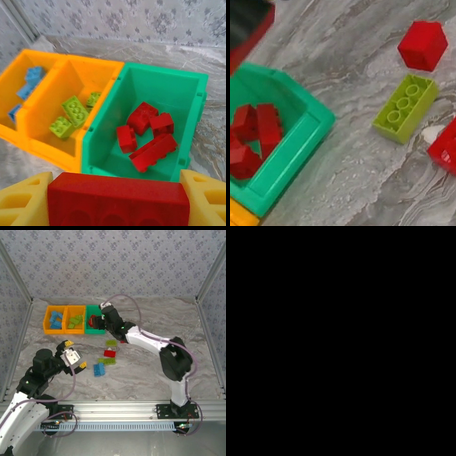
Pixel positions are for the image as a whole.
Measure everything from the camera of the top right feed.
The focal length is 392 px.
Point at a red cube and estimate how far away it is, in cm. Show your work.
Position in the image: (422, 43)
Opposite edges: (410, 67), (436, 22)
Apparent size = √((436 - 410)² + (67 - 22)²) = 52 px
True size ≈ 5.3 cm
Depth = focal length · true size / apparent size = 392 · 5.3 / 52 = 40.0 cm
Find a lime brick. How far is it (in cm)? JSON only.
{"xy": [405, 108], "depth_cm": 35.9}
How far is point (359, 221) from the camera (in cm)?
34.1
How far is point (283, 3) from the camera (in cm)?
63.1
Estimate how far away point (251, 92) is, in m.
0.48
